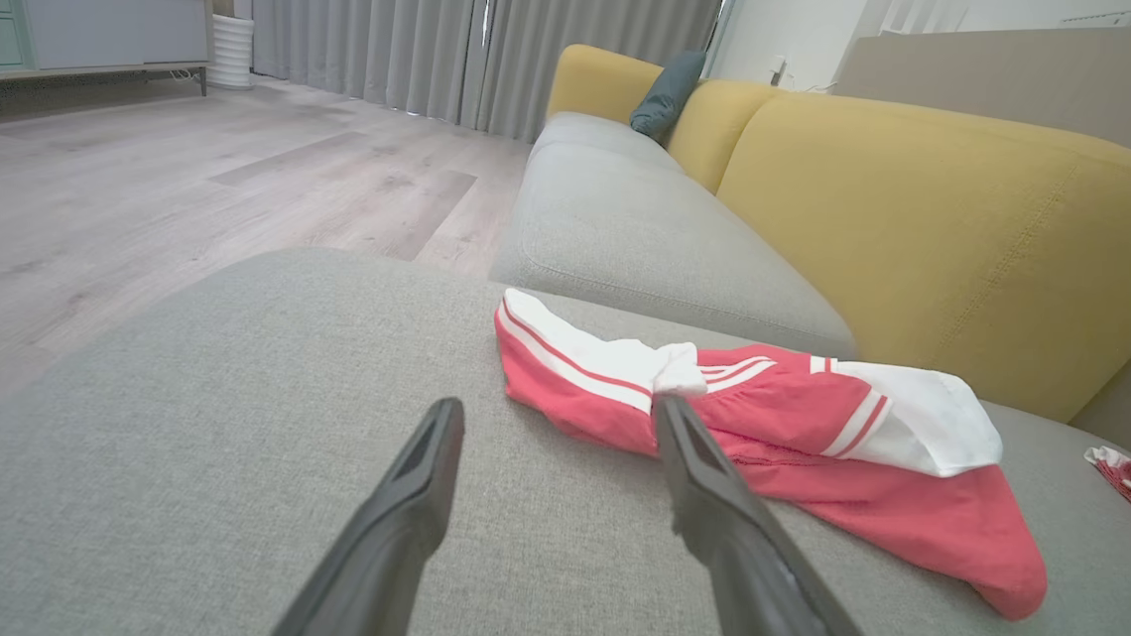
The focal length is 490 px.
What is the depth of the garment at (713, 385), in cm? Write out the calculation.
True size ≈ 35.0 cm
Edges: (504, 298), (1020, 514)
Apparent size = sqrt((1020 - 504)^2 + (514 - 298)^2) = 559 px
Depth = focal length * true size / apparent size = 490 * 35.0 / 559 = 30.7 cm
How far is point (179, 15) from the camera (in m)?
2.086
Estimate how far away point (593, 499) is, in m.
0.257
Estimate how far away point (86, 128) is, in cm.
163.0
